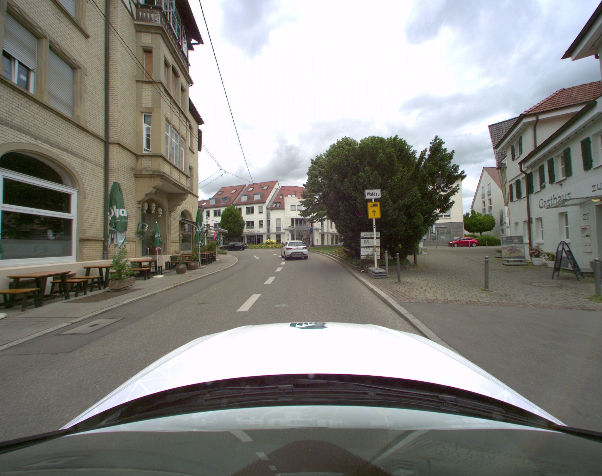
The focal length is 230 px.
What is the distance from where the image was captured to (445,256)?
17.9m

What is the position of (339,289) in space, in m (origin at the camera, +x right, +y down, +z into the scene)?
(1.01, 1.54, 6.68)

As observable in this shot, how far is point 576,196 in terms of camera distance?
905cm

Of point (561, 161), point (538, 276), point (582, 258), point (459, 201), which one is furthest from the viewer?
point (459, 201)

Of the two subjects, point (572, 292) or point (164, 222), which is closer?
point (572, 292)

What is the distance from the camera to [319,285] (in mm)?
7282

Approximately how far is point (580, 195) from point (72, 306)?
16951 mm

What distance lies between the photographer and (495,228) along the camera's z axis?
41178 millimetres

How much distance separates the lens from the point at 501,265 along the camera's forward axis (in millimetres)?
11687

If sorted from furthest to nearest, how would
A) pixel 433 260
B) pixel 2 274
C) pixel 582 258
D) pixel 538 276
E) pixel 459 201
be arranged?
1. pixel 459 201
2. pixel 433 260
3. pixel 582 258
4. pixel 538 276
5. pixel 2 274

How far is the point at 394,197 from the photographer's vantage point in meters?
9.36

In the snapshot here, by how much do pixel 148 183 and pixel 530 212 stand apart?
19905 mm

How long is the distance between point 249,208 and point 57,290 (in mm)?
47025

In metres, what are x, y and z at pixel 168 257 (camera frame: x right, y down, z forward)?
(-7.66, 1.14, 12.62)

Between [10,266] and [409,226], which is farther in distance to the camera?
[409,226]

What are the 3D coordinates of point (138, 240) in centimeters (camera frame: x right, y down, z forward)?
(-747, 16, 1010)

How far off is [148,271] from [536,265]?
18363mm

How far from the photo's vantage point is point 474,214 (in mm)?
39145

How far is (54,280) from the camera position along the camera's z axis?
651cm

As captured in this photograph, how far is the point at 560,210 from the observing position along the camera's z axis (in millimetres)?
10107

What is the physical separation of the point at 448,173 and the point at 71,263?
13.9 metres

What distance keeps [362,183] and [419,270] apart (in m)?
4.36

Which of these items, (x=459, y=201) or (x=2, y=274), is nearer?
(x=2, y=274)
